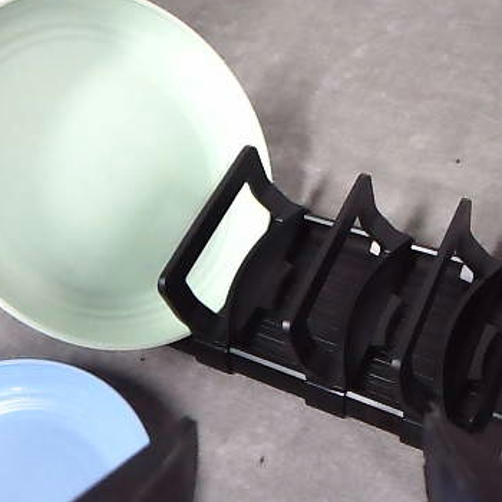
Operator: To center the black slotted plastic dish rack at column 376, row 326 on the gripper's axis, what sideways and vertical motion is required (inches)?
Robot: It's 1.6 inches right and 3.4 inches down in the gripper's frame.
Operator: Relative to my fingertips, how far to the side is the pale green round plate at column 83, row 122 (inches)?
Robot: About 5.0 inches left.
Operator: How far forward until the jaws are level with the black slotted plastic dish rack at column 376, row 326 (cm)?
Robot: 23.2 centimetres or so.
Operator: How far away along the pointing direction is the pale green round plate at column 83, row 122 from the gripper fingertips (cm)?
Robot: Still 27.3 centimetres.
